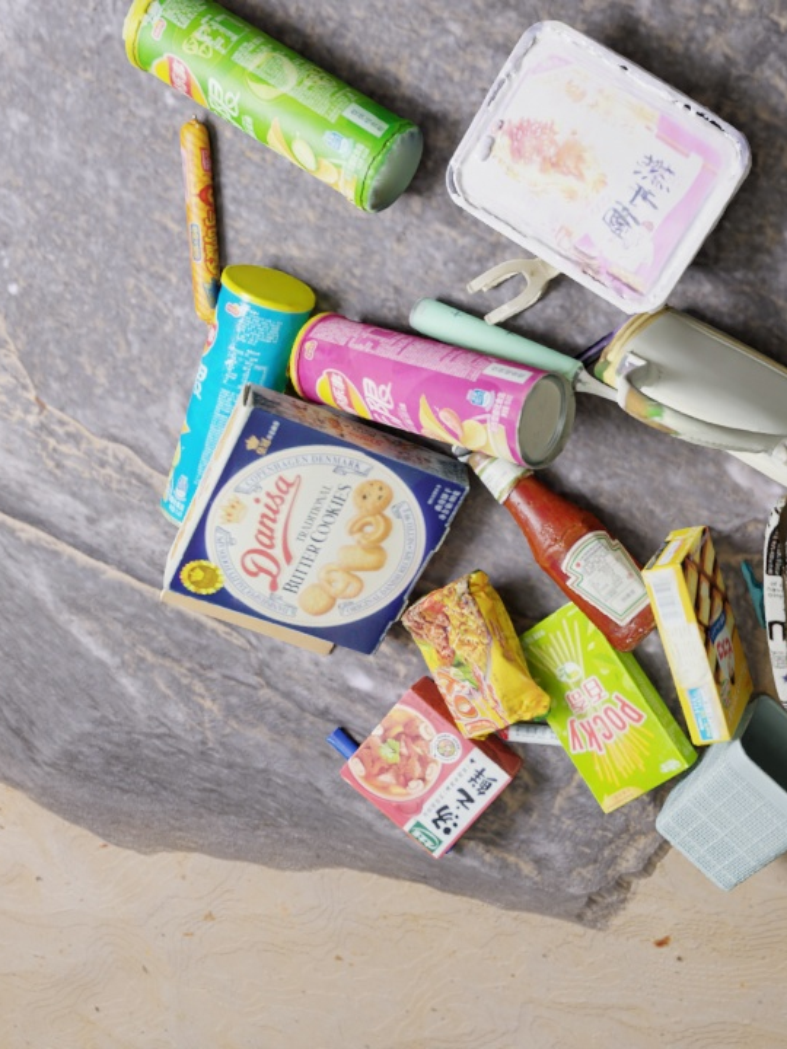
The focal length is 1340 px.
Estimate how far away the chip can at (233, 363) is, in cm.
105.3
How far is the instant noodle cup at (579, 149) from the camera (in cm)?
89.6
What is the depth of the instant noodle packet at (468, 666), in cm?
105.5
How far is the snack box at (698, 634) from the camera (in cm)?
98.1
